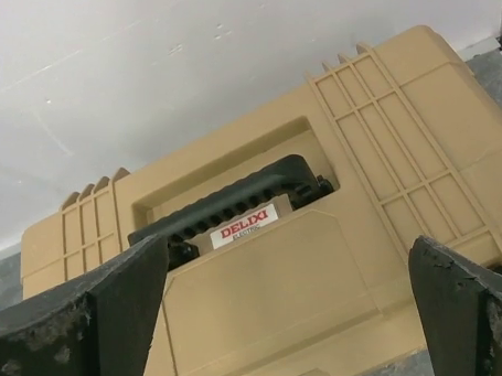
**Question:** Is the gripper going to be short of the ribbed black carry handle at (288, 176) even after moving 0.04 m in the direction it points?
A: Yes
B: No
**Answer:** A: Yes

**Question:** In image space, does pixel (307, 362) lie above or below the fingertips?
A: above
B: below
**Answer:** B: below

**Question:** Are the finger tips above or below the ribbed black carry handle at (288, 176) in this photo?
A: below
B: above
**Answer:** A: below

